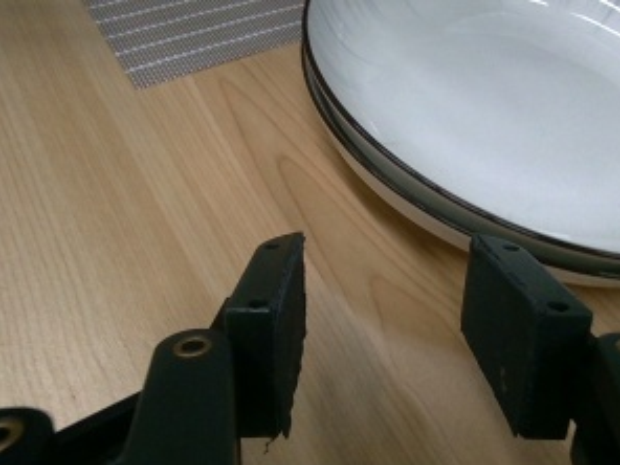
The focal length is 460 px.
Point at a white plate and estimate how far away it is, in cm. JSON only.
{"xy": [583, 114], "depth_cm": 18.2}
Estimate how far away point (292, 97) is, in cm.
18.8
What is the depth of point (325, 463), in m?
0.12
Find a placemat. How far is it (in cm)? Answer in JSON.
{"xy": [176, 36], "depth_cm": 20.2}
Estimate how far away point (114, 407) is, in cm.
6.5
